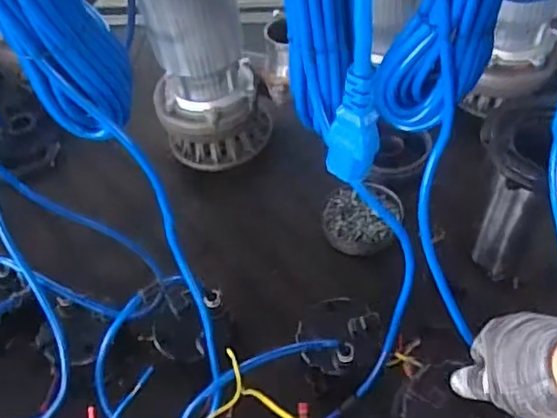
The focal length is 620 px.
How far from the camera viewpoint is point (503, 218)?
70.5 centimetres

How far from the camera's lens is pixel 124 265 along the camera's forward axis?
0.837m

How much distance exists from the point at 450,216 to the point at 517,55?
0.244 m

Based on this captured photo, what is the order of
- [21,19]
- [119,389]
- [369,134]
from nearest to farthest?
[369,134] < [21,19] < [119,389]

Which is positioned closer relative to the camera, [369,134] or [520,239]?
[369,134]

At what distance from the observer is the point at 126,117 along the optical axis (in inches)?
19.18

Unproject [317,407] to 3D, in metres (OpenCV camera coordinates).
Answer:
(0.043, 0.217, 0.674)

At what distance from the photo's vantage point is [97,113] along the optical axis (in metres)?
0.470

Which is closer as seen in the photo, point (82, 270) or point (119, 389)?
point (119, 389)

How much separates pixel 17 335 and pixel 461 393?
1.707 ft

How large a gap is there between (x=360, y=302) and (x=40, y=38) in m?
0.465

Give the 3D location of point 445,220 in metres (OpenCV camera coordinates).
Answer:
(0.231, 0.016, 0.850)

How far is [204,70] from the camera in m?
0.806

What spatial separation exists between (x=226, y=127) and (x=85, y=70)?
443mm

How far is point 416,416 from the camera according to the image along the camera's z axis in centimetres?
54.0

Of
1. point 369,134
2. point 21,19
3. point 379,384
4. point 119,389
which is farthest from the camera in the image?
point 119,389

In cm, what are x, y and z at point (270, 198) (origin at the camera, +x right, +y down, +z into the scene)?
(-1.1, -1.5, 87.3)

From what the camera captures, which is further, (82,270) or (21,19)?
(82,270)

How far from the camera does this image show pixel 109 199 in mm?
914

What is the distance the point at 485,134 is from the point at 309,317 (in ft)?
0.905

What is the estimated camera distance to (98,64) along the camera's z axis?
0.452 m

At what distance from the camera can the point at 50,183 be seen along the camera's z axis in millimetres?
901

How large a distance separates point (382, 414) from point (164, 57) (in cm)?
50.8
